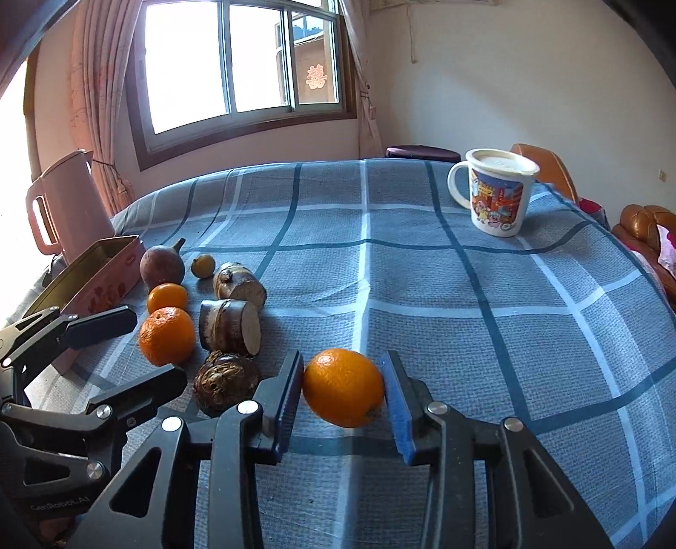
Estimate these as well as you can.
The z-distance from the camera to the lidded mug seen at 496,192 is 0.25 meters.
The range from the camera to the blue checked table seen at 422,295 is 0.21 meters.
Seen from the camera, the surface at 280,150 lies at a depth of 1.55 meters.
